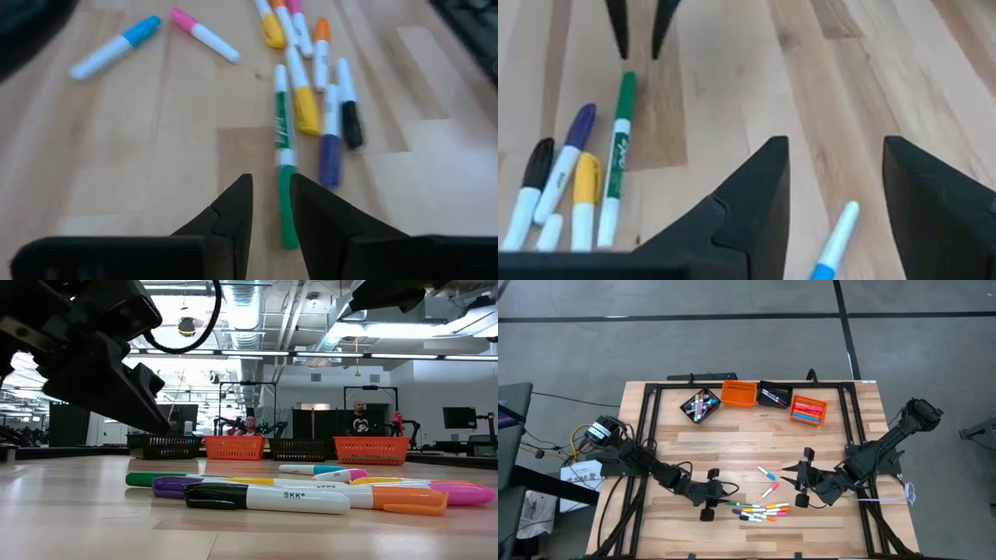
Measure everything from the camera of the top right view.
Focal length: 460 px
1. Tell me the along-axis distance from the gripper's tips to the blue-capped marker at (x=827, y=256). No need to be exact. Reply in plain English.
Projected onto the approach axis, the distance from the fingertips to the blue-capped marker at (x=827, y=256) comes to 13 cm.
